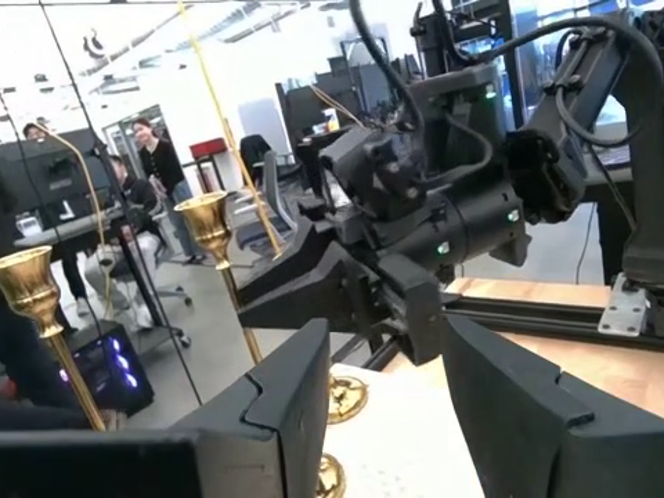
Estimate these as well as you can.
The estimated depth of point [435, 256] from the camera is 288 millimeters.
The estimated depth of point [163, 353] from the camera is 2997 millimeters.
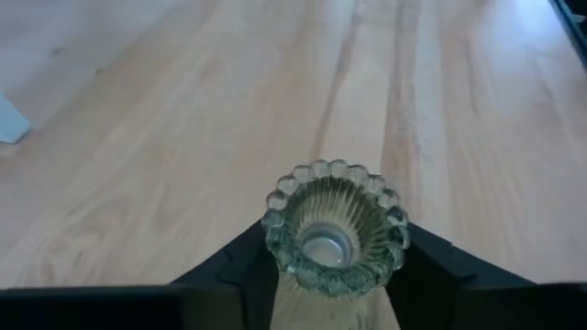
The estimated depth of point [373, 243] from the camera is 86 millimeters.
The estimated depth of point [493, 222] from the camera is 185 millimeters.
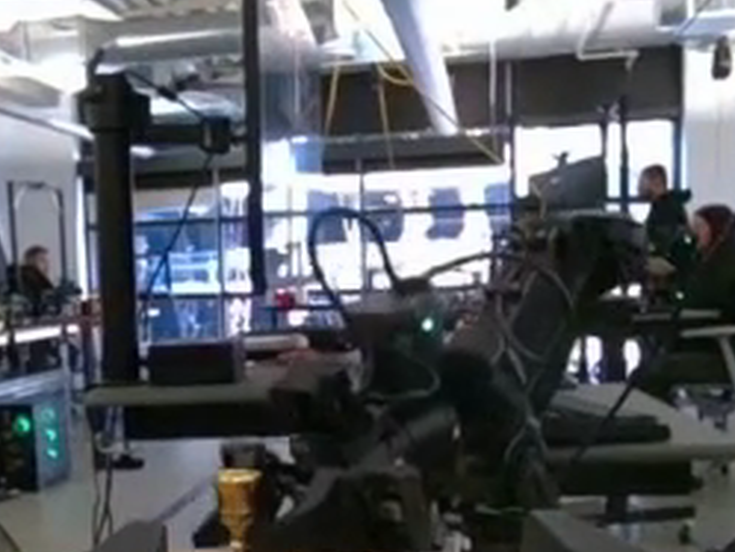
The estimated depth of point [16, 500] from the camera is 4381 millimeters.
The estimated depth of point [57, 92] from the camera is 5390 millimeters.
